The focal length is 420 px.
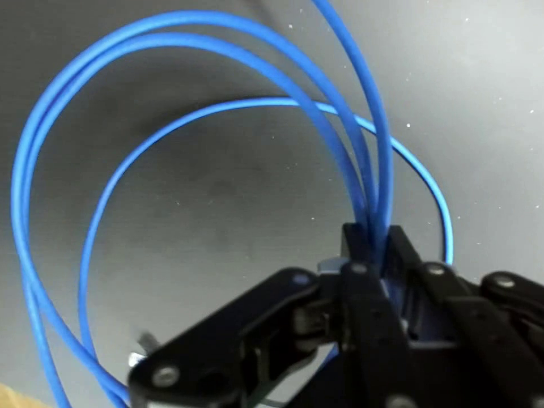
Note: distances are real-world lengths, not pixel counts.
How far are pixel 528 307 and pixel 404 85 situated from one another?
0.827 ft

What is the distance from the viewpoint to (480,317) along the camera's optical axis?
0.094 meters

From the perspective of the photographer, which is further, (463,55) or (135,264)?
(135,264)

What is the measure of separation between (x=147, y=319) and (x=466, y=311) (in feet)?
1.281

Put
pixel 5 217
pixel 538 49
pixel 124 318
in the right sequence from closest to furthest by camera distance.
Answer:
pixel 538 49 < pixel 5 217 < pixel 124 318

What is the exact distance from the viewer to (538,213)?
363 millimetres

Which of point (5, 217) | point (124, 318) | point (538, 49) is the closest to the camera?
point (538, 49)

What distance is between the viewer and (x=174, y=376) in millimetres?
85

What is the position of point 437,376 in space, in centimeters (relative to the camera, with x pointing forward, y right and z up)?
(8.5, 3.4, -3.6)

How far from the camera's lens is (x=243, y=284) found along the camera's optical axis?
0.410 m

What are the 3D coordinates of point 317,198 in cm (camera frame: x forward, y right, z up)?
(36.8, 4.1, 0.5)

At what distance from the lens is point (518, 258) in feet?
1.258

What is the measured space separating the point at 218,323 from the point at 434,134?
293 mm

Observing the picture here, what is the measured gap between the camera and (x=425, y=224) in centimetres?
37.2

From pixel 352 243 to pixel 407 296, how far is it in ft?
0.088

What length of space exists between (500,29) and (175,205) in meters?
0.299

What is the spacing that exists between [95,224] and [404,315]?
12.76 inches

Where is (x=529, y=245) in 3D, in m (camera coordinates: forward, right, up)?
(0.377, 0.243, -0.039)

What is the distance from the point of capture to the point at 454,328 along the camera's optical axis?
0.095 metres

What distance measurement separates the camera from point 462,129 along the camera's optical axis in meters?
0.335

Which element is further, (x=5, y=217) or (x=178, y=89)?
(x=5, y=217)

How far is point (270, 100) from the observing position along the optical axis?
33.3 cm

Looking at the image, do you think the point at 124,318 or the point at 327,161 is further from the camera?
the point at 124,318
